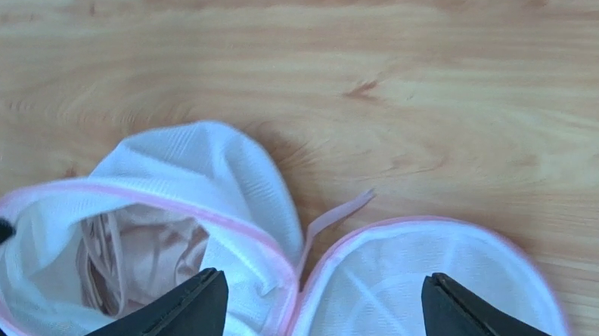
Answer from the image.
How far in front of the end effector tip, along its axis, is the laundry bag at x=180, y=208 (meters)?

Around 0.086 m

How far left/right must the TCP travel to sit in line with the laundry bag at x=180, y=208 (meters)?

0.074 m to the left

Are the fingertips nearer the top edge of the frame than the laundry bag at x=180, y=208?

No

